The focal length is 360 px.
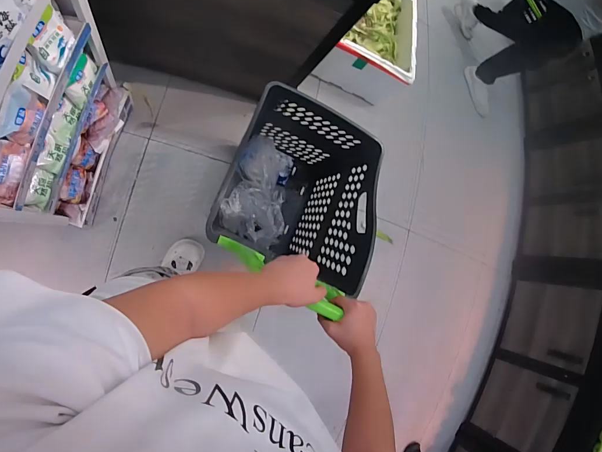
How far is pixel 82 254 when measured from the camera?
1.115 metres

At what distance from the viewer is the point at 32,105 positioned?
0.532 m

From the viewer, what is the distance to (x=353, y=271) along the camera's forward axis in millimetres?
881

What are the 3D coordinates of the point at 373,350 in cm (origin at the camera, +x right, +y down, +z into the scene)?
(12.0, 18.3, 51.9)

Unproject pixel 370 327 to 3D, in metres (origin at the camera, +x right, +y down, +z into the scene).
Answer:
(0.117, 0.154, 0.547)

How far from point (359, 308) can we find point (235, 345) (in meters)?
0.263

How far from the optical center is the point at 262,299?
1.407 feet

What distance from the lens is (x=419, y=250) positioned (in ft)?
5.463

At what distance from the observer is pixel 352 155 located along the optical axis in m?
1.087

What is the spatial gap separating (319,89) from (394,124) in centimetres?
41.1

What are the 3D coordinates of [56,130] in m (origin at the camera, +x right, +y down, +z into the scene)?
(-0.625, -0.264, 0.761)

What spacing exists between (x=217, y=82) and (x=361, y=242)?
3.020 feet

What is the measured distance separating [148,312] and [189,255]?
1012 millimetres

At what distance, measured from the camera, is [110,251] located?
1.172 metres

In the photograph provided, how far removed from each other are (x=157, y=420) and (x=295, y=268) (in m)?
0.375

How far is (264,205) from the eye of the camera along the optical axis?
3.364ft

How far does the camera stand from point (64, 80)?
61.2 cm
